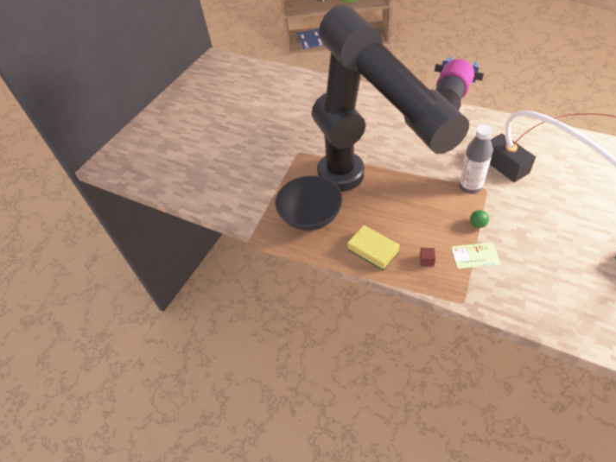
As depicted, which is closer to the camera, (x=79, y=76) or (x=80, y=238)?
(x=79, y=76)

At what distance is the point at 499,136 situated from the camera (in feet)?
3.633

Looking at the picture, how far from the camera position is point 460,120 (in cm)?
85.7

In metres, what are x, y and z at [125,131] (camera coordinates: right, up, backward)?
(-0.506, 0.276, -1.336)

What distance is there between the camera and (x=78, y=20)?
1.121 metres

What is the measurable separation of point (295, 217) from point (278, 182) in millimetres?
125

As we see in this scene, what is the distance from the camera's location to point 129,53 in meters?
1.283

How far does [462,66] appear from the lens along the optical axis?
0.978 metres

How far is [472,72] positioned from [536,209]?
32.8 centimetres

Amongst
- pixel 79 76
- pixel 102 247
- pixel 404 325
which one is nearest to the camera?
pixel 79 76

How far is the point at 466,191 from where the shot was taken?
3.540ft

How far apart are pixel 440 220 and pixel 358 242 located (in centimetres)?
19.6

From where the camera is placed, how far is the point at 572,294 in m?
0.905

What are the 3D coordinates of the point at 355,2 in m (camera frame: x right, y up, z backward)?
(0.270, 1.294, -2.684)

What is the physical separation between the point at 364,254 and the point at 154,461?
3.342 feet

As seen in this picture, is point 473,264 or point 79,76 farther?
point 79,76

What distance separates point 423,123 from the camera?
2.866 feet
